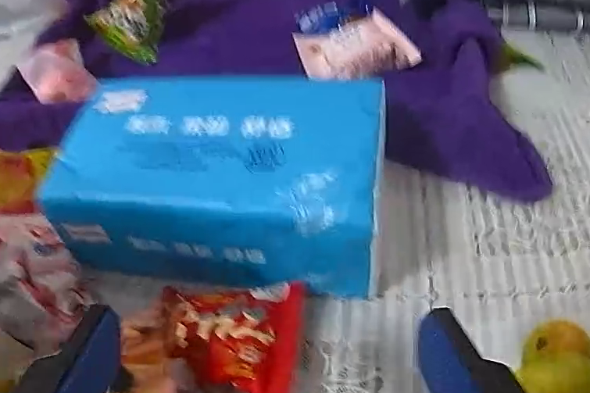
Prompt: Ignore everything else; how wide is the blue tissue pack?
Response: 9.9 cm

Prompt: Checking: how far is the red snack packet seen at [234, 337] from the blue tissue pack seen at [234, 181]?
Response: 6.2 cm

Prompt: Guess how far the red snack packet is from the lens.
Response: 18.3 cm

